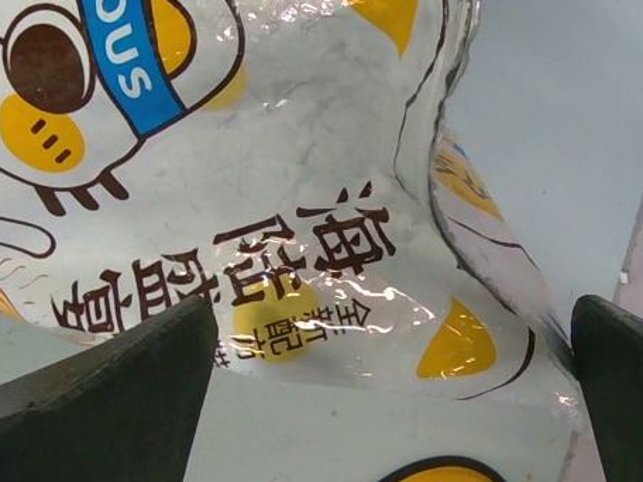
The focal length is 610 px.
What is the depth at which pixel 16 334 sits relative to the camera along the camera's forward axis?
1.092 ft

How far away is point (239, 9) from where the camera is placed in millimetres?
137

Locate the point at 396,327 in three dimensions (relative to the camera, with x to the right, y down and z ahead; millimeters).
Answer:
(20, 22, 155)

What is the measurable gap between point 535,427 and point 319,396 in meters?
0.216

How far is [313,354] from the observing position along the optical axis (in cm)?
16.2

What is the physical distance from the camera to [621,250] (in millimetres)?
531

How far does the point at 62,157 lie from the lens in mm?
170

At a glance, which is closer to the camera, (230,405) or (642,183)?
(230,405)

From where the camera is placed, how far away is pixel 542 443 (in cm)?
51.4

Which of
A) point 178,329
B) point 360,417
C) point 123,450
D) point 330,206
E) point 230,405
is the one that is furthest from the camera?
point 360,417

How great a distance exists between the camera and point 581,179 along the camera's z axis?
0.499m

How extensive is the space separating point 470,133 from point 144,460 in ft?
1.241

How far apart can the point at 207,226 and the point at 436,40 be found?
0.081 meters

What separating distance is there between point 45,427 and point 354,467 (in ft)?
1.240

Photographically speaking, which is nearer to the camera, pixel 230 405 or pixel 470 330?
pixel 470 330

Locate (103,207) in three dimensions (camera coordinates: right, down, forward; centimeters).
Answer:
(-5.9, -0.9, 17.6)

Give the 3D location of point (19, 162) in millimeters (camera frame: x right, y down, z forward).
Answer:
(-81, -21, 173)

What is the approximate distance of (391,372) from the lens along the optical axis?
15.7cm

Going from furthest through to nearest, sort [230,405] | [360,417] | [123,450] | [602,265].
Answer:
[602,265] > [360,417] > [230,405] > [123,450]

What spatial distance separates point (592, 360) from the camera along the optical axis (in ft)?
0.414

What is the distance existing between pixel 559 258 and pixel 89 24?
0.436 m

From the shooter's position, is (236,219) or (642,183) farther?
(642,183)

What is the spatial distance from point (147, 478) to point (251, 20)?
96 mm
